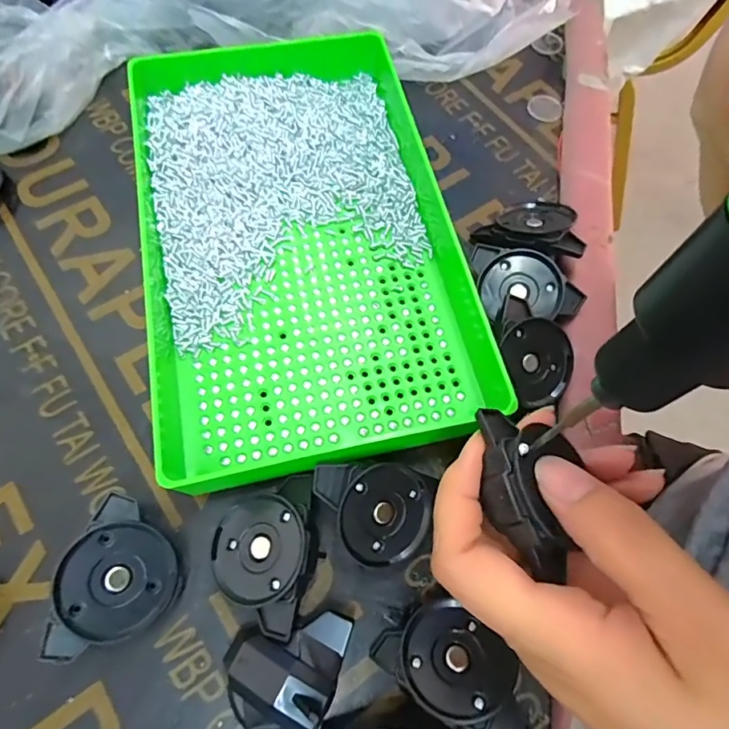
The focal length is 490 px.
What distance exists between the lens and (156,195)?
0.25 meters

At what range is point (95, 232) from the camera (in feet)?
0.90

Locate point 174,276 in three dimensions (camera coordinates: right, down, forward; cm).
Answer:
(-9.5, -4.4, 24.2)

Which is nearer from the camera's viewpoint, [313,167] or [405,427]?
[405,427]

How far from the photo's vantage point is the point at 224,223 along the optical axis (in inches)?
10.13

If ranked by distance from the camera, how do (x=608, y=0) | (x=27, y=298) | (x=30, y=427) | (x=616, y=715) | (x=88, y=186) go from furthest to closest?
(x=608, y=0)
(x=88, y=186)
(x=27, y=298)
(x=30, y=427)
(x=616, y=715)

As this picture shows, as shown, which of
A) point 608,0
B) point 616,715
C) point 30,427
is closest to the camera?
point 616,715

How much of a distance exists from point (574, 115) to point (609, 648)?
1.061 feet

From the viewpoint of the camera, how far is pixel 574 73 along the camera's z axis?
0.33m

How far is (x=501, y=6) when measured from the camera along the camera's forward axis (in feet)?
1.11

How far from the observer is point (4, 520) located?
21.4cm

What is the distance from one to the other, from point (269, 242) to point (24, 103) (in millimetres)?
169

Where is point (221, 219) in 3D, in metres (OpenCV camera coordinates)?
(-0.076, -0.077, 0.258)

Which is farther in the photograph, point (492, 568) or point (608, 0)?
point (608, 0)

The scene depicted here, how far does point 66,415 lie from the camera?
233mm

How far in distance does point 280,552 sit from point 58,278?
7.51 inches

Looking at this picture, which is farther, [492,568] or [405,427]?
[405,427]

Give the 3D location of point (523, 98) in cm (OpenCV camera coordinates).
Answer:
(10.9, -18.3, 33.4)

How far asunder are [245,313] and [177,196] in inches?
2.98

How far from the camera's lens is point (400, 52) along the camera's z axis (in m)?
0.31

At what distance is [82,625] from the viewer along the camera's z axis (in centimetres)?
18.0

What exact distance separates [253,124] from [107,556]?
0.782 feet

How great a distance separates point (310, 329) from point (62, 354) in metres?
0.13
